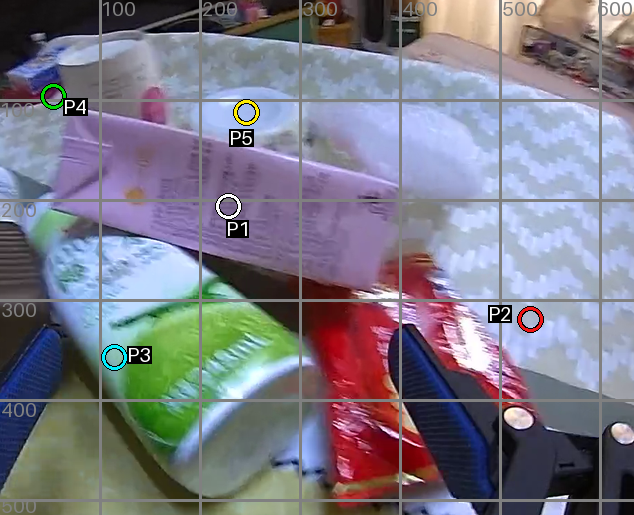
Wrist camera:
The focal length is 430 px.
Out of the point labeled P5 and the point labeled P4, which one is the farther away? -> the point labeled P4
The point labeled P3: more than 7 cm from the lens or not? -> yes
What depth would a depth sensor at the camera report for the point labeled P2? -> about 18.0 cm
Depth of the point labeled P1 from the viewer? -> about 13.9 cm
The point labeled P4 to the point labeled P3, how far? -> about 35.7 cm
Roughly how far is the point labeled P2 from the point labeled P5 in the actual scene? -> about 16.8 cm
